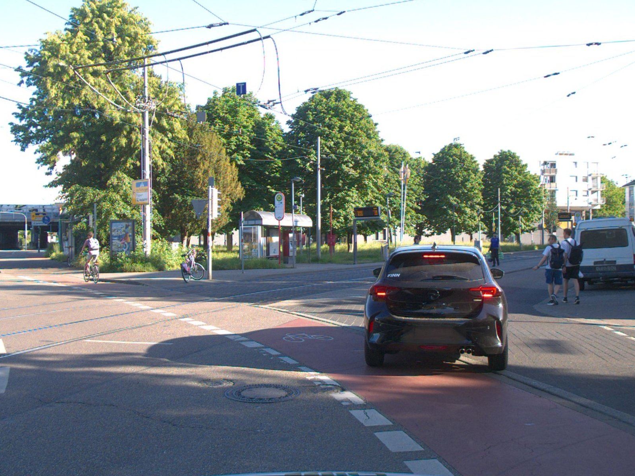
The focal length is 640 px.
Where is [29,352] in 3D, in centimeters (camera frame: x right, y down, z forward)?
(-398, 152, 878)

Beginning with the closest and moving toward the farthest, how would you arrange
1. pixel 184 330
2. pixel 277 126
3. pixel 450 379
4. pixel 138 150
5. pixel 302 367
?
pixel 450 379 → pixel 302 367 → pixel 184 330 → pixel 138 150 → pixel 277 126

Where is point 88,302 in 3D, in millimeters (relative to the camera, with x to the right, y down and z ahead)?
(-5863, 1561, 16258)

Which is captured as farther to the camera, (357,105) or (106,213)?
(357,105)

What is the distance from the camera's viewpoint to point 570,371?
7639 mm

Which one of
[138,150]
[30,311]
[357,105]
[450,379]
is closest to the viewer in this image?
[450,379]

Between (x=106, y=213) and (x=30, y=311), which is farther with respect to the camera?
(x=106, y=213)

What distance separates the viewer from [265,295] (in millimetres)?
17947

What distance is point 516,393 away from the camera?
6.66 meters

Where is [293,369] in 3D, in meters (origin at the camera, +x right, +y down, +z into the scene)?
(-0.29, 1.52, 7.76)

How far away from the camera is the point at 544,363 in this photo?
8240 mm

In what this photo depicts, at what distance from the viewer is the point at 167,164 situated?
132 ft

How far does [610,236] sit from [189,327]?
1501 centimetres

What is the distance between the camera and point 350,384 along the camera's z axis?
22.9 ft

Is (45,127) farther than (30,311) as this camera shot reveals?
Yes

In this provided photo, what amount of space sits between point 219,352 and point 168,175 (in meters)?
32.9

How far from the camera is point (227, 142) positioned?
5032 cm

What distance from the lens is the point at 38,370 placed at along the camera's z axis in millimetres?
7710

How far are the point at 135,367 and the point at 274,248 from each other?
31.8 metres

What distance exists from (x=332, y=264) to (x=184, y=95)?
13.4 meters

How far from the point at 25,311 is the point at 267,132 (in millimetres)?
46926

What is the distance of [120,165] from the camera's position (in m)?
38.1

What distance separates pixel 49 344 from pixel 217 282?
1354 cm
